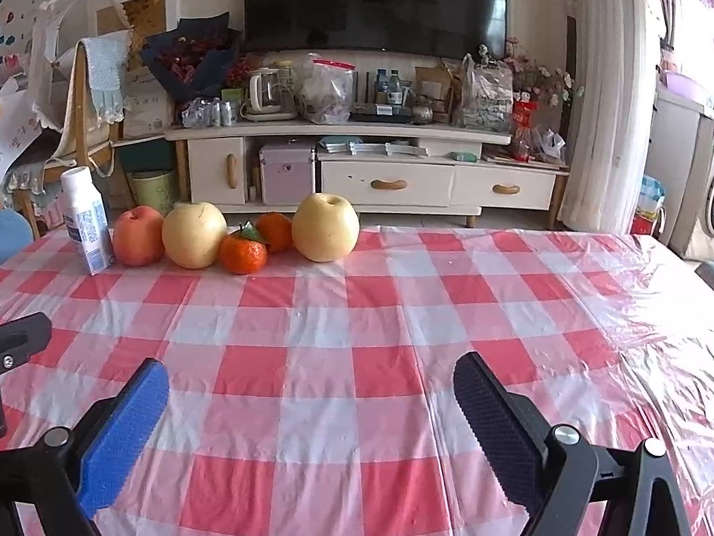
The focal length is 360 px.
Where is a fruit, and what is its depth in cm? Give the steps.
Pixel: (327, 221)
Opposite edges: (291, 227), (359, 227)
Apparent size = 359 - 291 = 68 px
Actual size ~ 7.9 cm
Depth = focal length * actual size / apparent size = 360 * 7.9 / 68 = 41.8 cm
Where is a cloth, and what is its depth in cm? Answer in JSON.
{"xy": [314, 489], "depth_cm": 19.2}
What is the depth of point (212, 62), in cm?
127.1
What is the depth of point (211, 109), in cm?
129.6
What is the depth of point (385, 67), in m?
1.443
